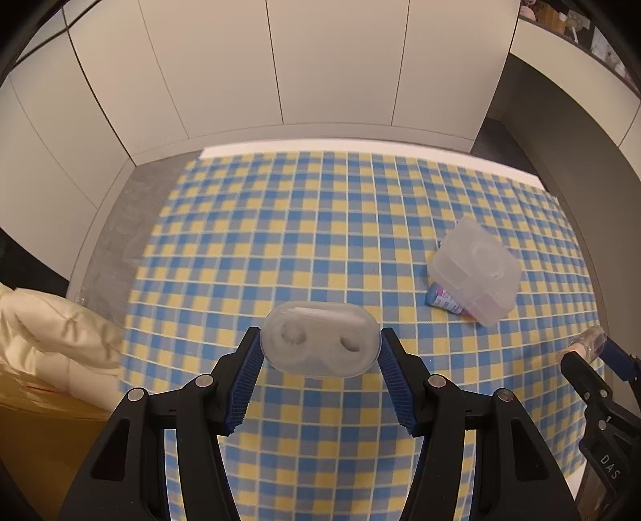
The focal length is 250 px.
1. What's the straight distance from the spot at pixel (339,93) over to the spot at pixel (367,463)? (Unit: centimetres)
104.9 cm.
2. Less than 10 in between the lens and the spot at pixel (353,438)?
Yep.
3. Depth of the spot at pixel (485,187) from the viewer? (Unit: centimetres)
25.3 cm.
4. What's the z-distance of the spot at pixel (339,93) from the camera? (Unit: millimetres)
774 mm.
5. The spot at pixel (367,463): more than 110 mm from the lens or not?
Yep.
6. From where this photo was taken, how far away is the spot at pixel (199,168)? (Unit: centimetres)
27.6 cm.
